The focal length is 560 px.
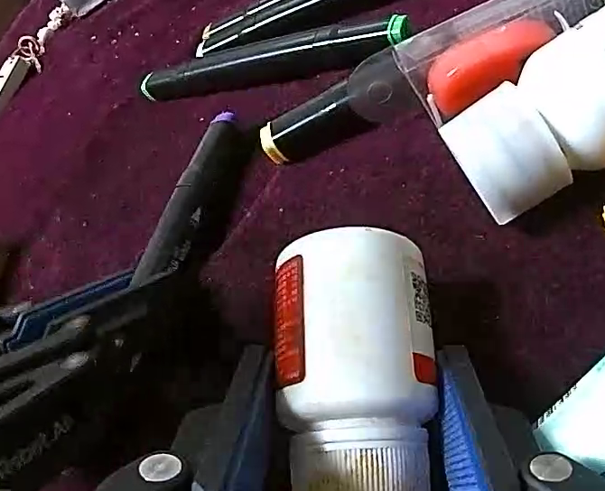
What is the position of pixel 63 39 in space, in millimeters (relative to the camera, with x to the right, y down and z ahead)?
(-213, -177, 433)

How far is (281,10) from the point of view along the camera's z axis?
22.1 cm

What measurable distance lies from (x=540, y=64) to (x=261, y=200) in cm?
10.2

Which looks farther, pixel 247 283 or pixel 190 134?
pixel 190 134

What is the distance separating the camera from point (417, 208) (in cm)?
15.0

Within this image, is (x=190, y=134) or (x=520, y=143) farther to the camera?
(x=190, y=134)

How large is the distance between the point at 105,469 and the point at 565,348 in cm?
14.4

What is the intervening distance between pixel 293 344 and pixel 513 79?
0.092 meters

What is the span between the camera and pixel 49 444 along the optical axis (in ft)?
0.346

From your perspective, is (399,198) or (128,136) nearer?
(399,198)

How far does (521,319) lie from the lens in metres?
0.119

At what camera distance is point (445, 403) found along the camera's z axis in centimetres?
9.9

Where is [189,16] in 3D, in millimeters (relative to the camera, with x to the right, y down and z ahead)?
(-69, -135, 307)

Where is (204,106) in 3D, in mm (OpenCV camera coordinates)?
(-44, -61, 240)

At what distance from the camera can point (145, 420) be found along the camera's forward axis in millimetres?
167

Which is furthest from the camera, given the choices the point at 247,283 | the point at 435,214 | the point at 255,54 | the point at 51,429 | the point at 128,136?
the point at 128,136

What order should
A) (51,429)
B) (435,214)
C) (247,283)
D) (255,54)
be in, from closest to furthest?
1. (51,429)
2. (435,214)
3. (247,283)
4. (255,54)

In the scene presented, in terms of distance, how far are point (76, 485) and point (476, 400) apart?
0.145 m

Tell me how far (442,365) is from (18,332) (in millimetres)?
122

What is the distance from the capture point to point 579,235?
0.120 metres

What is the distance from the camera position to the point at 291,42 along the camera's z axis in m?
0.202

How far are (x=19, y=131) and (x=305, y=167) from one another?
30.0cm

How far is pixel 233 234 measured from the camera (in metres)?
0.186
